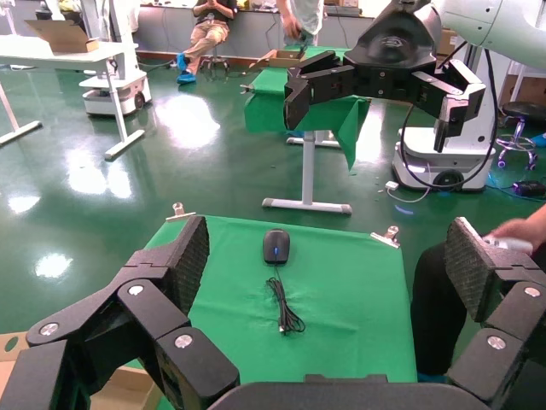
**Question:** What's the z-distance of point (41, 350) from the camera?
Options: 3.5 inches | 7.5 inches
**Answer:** 3.5 inches

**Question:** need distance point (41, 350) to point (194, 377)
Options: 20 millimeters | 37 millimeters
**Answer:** 37 millimeters

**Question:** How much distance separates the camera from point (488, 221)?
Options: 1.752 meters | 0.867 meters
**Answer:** 1.752 meters

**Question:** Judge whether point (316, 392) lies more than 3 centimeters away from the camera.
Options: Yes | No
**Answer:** Yes

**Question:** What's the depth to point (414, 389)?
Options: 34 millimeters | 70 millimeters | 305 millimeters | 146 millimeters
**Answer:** 70 millimeters

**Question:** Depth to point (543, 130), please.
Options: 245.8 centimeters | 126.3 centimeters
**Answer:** 245.8 centimeters

